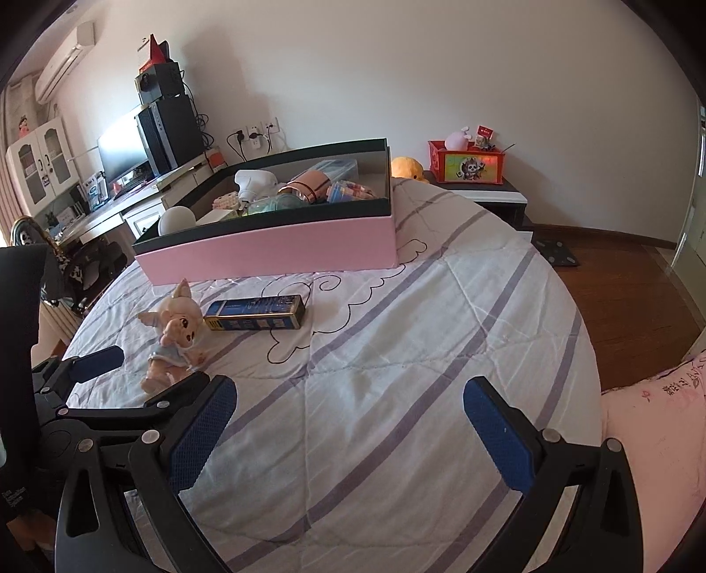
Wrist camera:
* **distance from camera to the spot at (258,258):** 9 inches
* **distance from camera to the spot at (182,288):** 7 inches
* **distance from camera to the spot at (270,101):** 41 inches
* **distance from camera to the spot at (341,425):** 5 inches
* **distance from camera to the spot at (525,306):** 6 inches
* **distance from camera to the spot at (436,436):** 5 inches
